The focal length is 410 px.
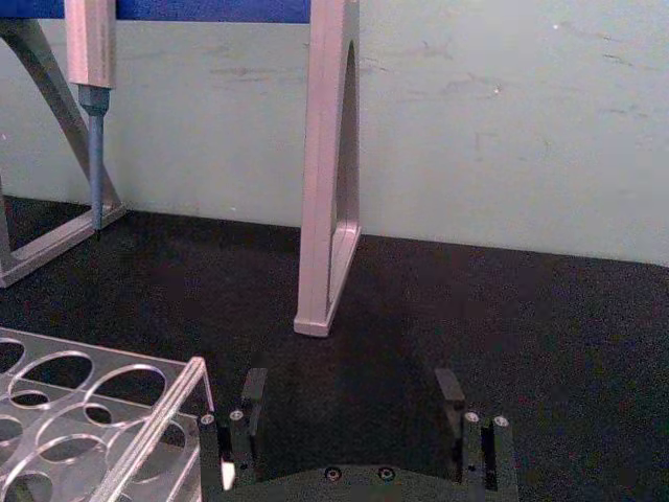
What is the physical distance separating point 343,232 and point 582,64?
25.3 cm

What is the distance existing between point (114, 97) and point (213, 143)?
11.9cm

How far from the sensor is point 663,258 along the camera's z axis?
405 mm

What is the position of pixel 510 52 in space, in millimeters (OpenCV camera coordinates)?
(152, -170, 348)

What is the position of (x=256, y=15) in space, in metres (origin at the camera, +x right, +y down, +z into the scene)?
(-0.048, -0.149, 0.258)

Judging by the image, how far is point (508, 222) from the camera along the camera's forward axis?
417 millimetres

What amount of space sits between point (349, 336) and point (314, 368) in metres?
0.041

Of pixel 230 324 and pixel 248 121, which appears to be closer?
pixel 230 324

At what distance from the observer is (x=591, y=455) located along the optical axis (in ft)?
0.732

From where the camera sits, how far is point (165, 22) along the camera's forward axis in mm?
395

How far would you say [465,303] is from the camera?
13.45 inches

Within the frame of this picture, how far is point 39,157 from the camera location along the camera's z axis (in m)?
0.499

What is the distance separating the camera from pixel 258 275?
374mm

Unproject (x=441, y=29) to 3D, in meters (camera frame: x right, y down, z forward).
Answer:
(0.094, -0.190, 0.350)

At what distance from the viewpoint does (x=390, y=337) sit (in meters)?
0.305

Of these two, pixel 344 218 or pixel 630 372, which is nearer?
pixel 630 372

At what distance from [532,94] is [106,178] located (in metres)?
0.441

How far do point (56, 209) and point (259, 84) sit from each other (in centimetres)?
30.0

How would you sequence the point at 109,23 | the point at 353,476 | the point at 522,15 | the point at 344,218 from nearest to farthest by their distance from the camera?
1. the point at 353,476
2. the point at 109,23
3. the point at 522,15
4. the point at 344,218

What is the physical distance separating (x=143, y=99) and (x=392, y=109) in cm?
26.3

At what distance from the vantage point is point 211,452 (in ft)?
0.410

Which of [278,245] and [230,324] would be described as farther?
[278,245]

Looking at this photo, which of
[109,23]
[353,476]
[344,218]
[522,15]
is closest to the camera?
[353,476]
